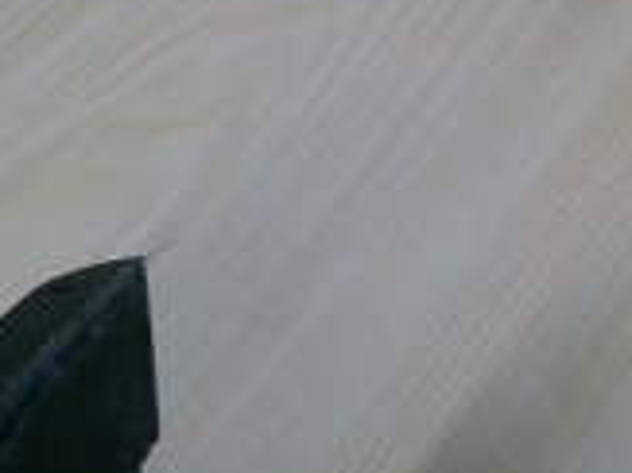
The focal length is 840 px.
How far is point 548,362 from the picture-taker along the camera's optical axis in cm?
17.0

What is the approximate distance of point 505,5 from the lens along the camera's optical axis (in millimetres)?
216

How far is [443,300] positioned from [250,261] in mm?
43

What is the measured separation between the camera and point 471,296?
0.179 metres

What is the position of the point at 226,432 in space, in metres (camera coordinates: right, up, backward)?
(-0.017, -0.039, -0.168)

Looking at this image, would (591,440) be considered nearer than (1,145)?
Yes

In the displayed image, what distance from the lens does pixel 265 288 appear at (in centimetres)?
18.2

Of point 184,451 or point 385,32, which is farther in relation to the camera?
point 385,32

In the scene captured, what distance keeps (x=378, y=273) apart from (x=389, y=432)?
0.035 meters

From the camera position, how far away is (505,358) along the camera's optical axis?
0.172 m

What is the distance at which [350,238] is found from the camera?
0.612 ft

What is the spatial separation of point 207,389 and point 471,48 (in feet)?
0.348

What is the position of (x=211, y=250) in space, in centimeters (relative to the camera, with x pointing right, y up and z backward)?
(-2.2, -0.3, -18.7)

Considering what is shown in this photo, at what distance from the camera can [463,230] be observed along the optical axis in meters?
0.186

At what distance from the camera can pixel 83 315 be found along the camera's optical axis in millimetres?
84

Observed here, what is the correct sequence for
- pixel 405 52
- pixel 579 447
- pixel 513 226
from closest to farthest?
pixel 579 447 → pixel 513 226 → pixel 405 52

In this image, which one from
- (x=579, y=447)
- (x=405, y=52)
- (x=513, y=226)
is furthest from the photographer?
(x=405, y=52)

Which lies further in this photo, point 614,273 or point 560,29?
point 560,29

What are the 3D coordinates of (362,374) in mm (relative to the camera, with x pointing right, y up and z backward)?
(10, -28, -172)

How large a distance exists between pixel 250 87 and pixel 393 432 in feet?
0.299

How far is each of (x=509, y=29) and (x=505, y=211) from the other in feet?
0.177

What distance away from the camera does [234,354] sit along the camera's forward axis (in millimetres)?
175

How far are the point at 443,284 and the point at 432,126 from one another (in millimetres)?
41
